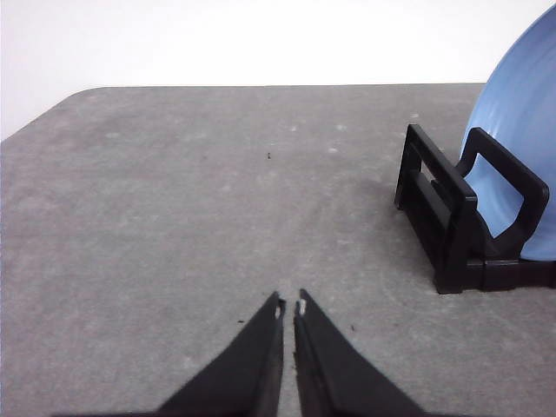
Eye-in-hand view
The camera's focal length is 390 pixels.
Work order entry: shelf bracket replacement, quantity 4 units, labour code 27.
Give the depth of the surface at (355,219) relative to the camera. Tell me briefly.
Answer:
357 millimetres or so.
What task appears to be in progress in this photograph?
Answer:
The exact task is unclear, but it may involve placing a plate in a rack or removing one from it.
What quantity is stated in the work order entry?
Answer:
4 units
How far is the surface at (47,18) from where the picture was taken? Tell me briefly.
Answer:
650 millimetres.
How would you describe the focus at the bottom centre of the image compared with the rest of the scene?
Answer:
The dark shape at the bottom centre is blurred, whereas the rest of the scene is reasonably sharp.
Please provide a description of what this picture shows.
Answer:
The picture shows a grey speckled surface with a black rack holding a light blue, plate-like object at the right, a pale wall behind, and a blurred dark gripper at the bottom.
